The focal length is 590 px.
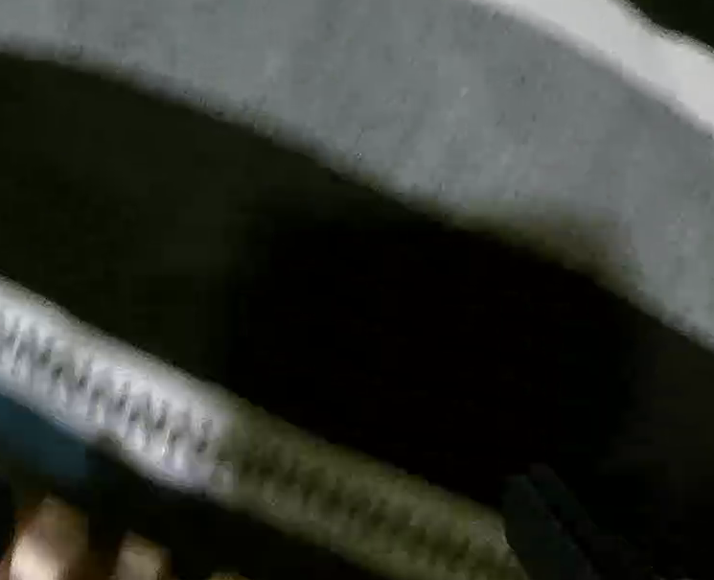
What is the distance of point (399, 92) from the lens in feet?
0.511

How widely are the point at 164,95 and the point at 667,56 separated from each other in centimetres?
16.6

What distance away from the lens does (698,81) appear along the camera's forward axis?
6.77 inches

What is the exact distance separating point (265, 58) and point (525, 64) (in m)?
0.077

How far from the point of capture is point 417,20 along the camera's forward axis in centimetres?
16.2

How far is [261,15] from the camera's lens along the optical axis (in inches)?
6.14

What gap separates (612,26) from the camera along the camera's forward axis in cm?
17.1

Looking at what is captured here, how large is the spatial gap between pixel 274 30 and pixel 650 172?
0.391 feet

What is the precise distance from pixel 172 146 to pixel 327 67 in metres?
0.048

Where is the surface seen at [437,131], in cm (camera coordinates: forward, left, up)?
(15.4, -2.3, 4.2)

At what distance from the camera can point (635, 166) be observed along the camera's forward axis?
6.32 inches

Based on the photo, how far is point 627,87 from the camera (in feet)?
0.547

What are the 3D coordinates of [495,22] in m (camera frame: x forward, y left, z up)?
(0.164, -0.045, 0.081)

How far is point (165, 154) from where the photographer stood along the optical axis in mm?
144

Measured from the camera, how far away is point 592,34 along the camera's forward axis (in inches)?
6.65

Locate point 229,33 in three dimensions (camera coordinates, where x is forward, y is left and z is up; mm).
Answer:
(154, 34, 74)

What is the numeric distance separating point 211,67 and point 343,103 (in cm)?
3.8
